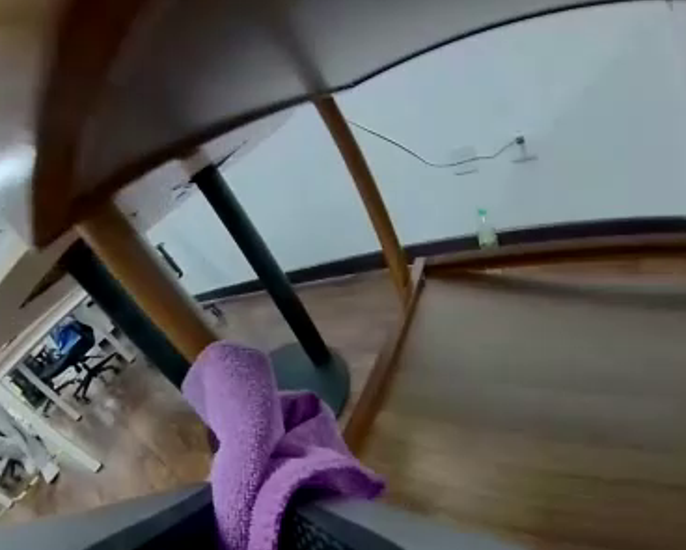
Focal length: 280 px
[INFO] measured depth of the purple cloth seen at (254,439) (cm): 8
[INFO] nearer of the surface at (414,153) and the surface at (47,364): surface at (414,153)
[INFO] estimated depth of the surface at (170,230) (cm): 164
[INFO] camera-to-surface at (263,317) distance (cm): 140
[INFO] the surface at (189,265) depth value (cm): 180
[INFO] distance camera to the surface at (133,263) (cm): 8
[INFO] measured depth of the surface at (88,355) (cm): 173
